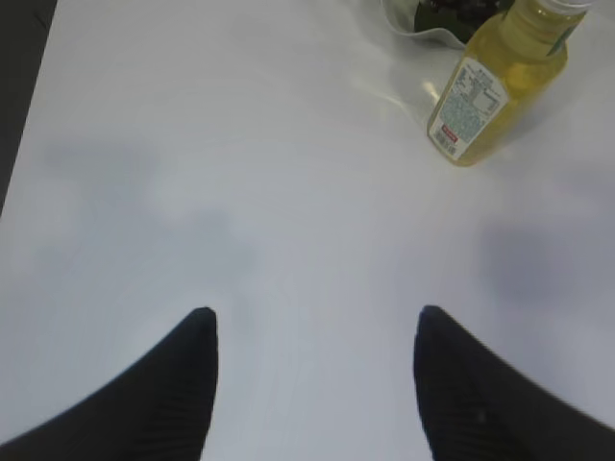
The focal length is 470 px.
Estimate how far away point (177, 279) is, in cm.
38.6
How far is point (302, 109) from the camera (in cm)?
43.1
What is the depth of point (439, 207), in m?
0.404
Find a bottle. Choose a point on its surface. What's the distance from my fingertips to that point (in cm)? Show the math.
Where the fingertips would meet: pixel (316, 339), depth ≈ 12.0 cm
Bottle: pixel (515, 55), depth ≈ 29.0 cm
Forward = object depth - fingertip depth = 29.0 - 12.0 = 17.0 cm
Right of the fingertips ≈ 12.4 cm
Down from the fingertips ≈ -12.9 cm
Straight-line distance = sqrt(forward^2 + right^2 + down^2) = sqrt(17.0^2 + 12.4^2 + (-12.9)^2) = 24.7 cm
